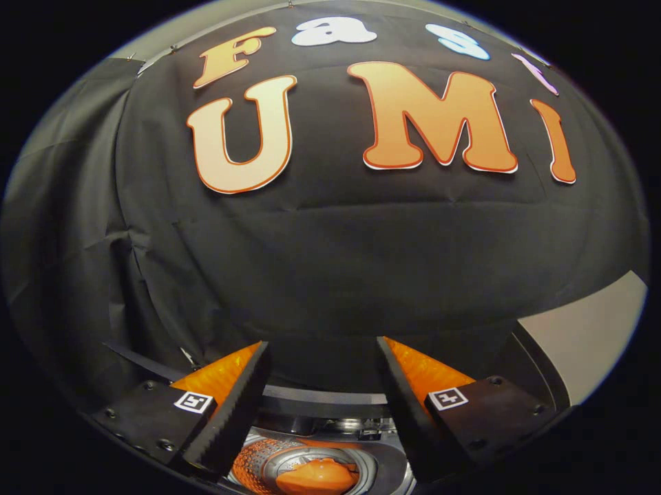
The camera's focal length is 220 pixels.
<question>From this vantage point, how far off is the spot at pixel column 438, row 351? Report lengths in millimeters. Answer in JSON.</question>
<answer>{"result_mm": 529}</answer>
<question>Between the spot at pixel column 463, row 239 and the spot at pixel column 228, row 247, how much farther out is the latter? Report lengths in millimeters. Answer in JSON.</question>
<answer>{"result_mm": 107}</answer>
<question>Depth of the spot at pixel column 182, row 322 from the viewer? Report lengths in millimeters. Answer in JSON.</question>
<answer>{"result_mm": 585}</answer>
<question>is the spot at pixel column 463, row 312 further away than 200 mm from cam
Answer in JSON.</question>
<answer>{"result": true}</answer>
<question>How far back from the lens is the spot at pixel column 187, row 120? Report lengths in millimeters. Answer in JSON.</question>
<answer>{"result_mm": 426}</answer>
